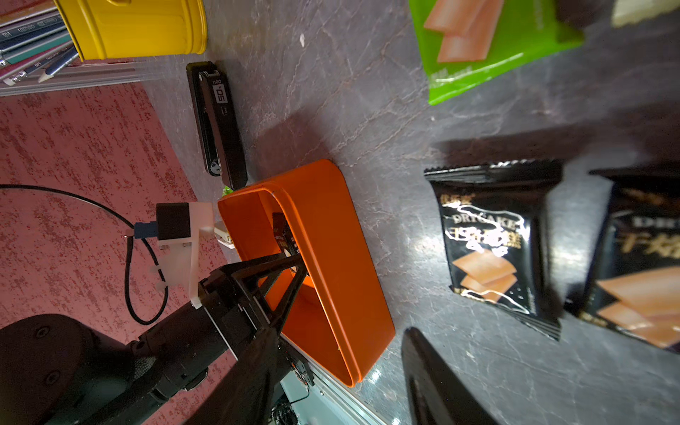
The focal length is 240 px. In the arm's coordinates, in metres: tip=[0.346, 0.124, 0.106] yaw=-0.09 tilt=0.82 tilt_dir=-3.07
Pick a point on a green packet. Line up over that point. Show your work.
Green packet: at (530, 36)
Going straight down, the gripper lands at: (448, 233)
Error right in the picture ~ 0.012 m
Error up in the picture ~ 0.096 m
Picture right, in the arm's axes = (cos(yaw), sin(yaw)) = (cos(-0.09), sin(-0.09)) = (0.996, -0.090)
Picture up, in the arm's axes = (-sin(yaw), cos(yaw)) = (0.090, 0.996)
Move = error right * picture right + error up * picture up = 0.012 * (0.996, -0.090) + 0.096 * (0.090, 0.996) = (0.021, 0.095) m
New position = tip + move = (0.346, 0.124) + (0.021, 0.095) = (0.367, 0.219) m
Length of the move = sqrt(0.021**2 + 0.095**2) = 0.097 m
Already lined up (within 0.02 m)? 0.097 >= 0.02, so no
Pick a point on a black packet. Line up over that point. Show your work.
Black packet: at (492, 198)
Going straight down, the gripper lands at: (448, 233)
Error right in the picture ~ 0.019 m
Error up in the picture ~ 0.038 m
Picture right, in the arm's axes = (cos(yaw), sin(yaw)) = (cos(-0.09), sin(-0.09)) = (0.996, -0.090)
Picture up, in the arm's axes = (-sin(yaw), cos(yaw)) = (0.090, 0.996)
Move = error right * picture right + error up * picture up = 0.019 * (0.996, -0.090) + 0.038 * (0.090, 0.996) = (0.022, 0.036) m
New position = tip + move = (0.346, 0.124) + (0.022, 0.036) = (0.368, 0.160) m
Length of the move = sqrt(0.022**2 + 0.036**2) = 0.042 m
Already lined up (within 0.02 m)? 0.042 >= 0.02, so no
